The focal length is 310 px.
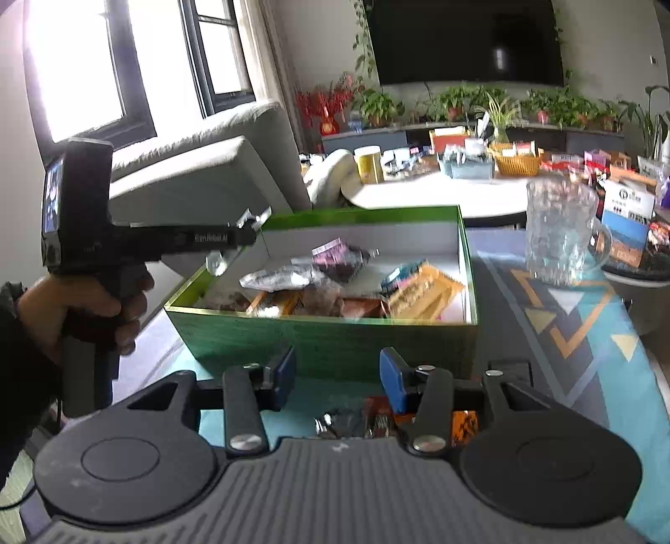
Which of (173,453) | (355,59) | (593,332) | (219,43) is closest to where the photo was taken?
(173,453)

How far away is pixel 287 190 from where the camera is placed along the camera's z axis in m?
0.758

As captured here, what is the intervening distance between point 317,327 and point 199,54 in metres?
2.157

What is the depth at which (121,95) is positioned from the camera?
104.6cm

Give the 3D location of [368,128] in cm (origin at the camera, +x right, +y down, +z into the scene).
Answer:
(24.9, -122.1, 232.7)

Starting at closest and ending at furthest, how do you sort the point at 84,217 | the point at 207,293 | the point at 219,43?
the point at 84,217, the point at 207,293, the point at 219,43

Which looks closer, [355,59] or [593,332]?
[593,332]

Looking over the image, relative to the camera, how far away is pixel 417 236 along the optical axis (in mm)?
380

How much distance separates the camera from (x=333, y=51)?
207.9 cm

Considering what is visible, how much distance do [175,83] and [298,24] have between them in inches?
50.82

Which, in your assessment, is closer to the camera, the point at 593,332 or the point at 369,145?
the point at 593,332

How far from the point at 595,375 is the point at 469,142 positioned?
3.353 ft

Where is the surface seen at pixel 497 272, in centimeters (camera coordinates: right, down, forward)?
(18.8, -0.7, 33.4)

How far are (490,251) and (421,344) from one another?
0.767 feet

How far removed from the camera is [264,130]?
0.635m

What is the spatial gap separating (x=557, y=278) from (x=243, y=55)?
2621mm

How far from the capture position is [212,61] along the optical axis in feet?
5.593

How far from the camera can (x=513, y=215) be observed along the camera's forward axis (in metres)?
0.670

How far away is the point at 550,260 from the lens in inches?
11.11

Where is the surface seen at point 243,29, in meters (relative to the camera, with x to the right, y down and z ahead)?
(-0.727, -1.920, 1.752)

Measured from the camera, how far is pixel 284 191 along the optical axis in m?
0.754

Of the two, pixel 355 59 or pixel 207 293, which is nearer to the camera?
pixel 207 293

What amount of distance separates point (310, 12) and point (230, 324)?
2.803 meters
